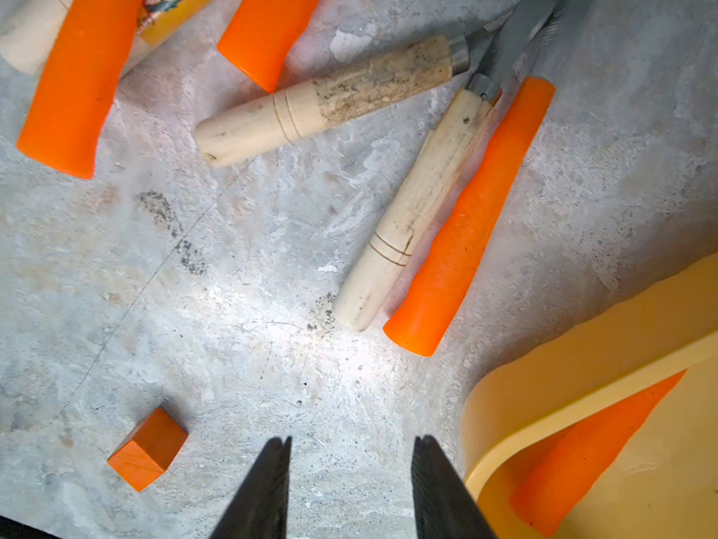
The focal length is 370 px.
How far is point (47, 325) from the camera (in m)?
0.252
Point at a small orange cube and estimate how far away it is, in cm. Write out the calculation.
Location: (147, 448)
Opposite edges: (131, 432), (168, 467)
Apparent span = √((168 − 131)² + (467 − 432)²) = 51 px
Real span ≈ 3.2 cm
Depth = focal length × real span / apparent span = 370 × 3.2 / 51 = 23.2 cm
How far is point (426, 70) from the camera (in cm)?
17.1
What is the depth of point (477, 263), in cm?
19.6
